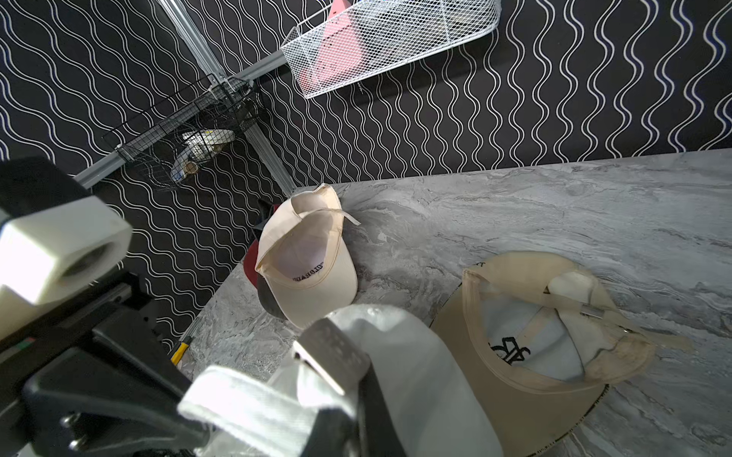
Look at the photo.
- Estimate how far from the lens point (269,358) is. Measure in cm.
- Approx. 51.9 cm
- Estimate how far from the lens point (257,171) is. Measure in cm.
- Approx. 97.5 cm
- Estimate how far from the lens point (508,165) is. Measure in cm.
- Approx. 64.6 cm
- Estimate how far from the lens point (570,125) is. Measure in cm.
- Approx. 55.4 cm
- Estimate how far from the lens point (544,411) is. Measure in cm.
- Approx. 30.8 cm
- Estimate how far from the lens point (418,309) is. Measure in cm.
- Approx. 46.5 cm
